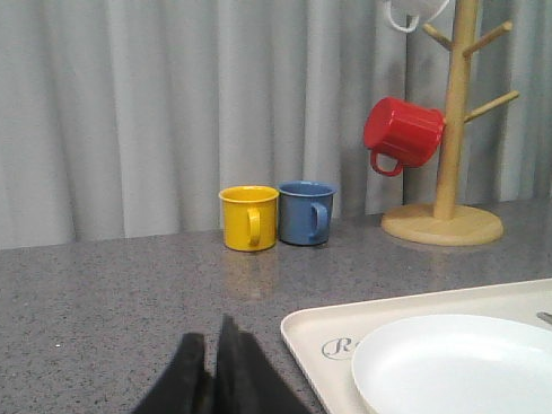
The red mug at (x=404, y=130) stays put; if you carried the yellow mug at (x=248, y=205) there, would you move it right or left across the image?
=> Right.
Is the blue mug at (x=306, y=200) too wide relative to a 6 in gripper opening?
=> No.
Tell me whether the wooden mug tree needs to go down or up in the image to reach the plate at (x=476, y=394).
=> Down.
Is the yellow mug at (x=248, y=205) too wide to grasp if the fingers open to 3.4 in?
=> No.
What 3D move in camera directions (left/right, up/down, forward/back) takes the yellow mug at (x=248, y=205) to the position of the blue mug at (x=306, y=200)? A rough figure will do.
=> 3 in to the right, 0 in up, 1 in forward.
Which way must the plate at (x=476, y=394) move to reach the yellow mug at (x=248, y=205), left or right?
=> Left.
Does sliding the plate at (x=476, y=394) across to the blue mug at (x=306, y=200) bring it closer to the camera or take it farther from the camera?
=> Farther.
